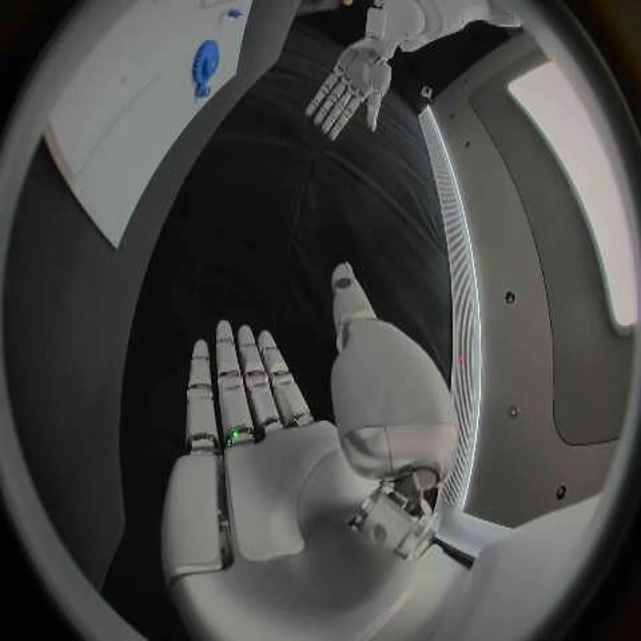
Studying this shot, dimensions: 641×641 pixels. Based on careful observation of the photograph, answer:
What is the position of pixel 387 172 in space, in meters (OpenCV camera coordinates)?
(0.525, -0.871, 1.108)

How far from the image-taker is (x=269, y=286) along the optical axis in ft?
2.100

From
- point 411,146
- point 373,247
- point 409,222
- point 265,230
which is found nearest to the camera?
point 265,230

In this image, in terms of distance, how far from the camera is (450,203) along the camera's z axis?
1.422 metres

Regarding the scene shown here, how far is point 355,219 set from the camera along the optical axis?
34.98 inches

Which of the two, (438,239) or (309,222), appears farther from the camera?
(438,239)

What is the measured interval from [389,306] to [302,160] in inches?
29.98

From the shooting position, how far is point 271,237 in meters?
0.671

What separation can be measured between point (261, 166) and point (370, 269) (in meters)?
0.665

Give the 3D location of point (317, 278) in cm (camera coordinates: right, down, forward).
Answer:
(0.0, -13.7, 74.7)

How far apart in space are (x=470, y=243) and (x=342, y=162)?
1256 millimetres

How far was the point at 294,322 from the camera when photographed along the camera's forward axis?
2.148 ft

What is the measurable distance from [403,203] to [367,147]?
0.425m

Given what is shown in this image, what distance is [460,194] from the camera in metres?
1.298

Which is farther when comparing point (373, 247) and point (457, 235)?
point (457, 235)

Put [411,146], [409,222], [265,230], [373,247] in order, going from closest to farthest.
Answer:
[265,230] < [373,247] < [409,222] < [411,146]

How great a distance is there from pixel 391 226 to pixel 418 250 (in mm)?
299

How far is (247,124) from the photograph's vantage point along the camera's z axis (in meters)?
0.644

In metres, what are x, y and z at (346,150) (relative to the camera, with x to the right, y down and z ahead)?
(0.183, -0.848, 0.929)

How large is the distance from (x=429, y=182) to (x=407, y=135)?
502 millimetres

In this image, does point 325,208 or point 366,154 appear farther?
point 366,154

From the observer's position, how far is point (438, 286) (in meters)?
1.248

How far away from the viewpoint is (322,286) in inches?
29.66
